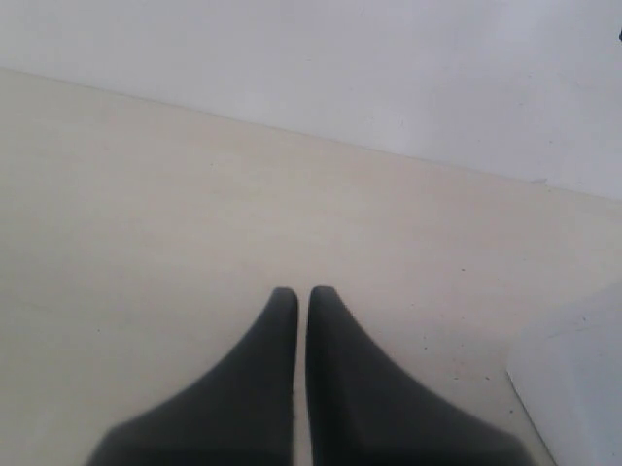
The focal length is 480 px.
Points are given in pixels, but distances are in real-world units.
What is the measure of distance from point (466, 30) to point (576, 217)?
29.3 centimetres

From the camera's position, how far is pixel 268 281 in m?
0.420

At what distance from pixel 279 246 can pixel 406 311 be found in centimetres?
13.5

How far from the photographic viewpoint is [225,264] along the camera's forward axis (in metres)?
0.427

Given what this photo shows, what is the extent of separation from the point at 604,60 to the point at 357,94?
0.328 m

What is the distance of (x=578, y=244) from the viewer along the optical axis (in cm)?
59.4

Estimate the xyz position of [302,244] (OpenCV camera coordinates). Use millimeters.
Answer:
(-7, 33, 479)

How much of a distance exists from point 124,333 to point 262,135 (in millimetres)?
394

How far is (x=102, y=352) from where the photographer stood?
1.073 feet

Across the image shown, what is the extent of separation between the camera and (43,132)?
566mm

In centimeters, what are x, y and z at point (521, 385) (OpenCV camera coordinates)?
(16.6, 13.7, 37.8)

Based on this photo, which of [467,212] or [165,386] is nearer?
[165,386]

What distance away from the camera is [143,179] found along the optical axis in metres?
0.520

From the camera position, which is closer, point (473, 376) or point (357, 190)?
point (473, 376)

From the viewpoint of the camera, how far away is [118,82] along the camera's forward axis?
27.15 inches

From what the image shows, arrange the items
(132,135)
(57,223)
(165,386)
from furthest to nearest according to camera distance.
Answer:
1. (132,135)
2. (57,223)
3. (165,386)

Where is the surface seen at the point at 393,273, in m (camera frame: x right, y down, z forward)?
(0.082, 0.061, 0.472)

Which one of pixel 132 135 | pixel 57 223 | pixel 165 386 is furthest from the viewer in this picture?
pixel 132 135

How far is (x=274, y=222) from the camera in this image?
1.639ft

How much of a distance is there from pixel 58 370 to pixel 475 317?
1.110 ft

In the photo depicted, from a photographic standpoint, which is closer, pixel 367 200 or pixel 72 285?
pixel 72 285

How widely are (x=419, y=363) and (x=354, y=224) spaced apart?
0.626ft

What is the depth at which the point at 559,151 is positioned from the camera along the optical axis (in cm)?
71.6
